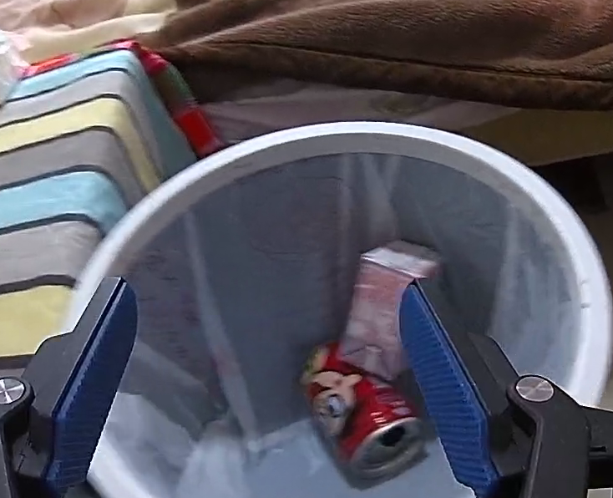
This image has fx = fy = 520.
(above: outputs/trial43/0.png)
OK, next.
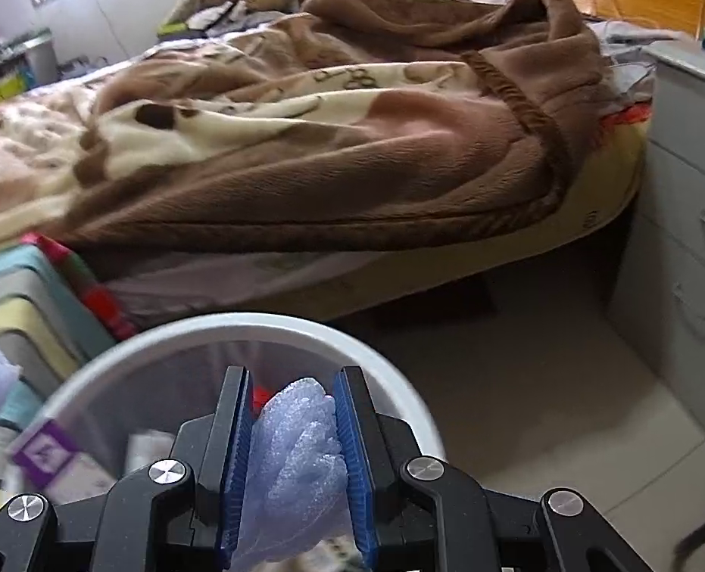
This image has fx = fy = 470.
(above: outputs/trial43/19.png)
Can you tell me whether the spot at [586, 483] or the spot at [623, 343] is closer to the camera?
the spot at [586, 483]
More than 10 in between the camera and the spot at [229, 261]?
yes
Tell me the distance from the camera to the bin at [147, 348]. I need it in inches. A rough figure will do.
11 in
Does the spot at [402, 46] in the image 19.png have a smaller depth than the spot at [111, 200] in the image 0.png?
no
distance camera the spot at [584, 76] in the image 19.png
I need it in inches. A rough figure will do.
22 in
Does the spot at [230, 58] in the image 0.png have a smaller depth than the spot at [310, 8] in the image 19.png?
yes
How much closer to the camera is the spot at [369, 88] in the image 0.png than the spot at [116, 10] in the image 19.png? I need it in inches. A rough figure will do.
58 in
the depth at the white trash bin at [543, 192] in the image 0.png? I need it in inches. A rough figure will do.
9 in
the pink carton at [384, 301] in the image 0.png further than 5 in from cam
yes
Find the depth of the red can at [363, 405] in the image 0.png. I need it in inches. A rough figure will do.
11 in
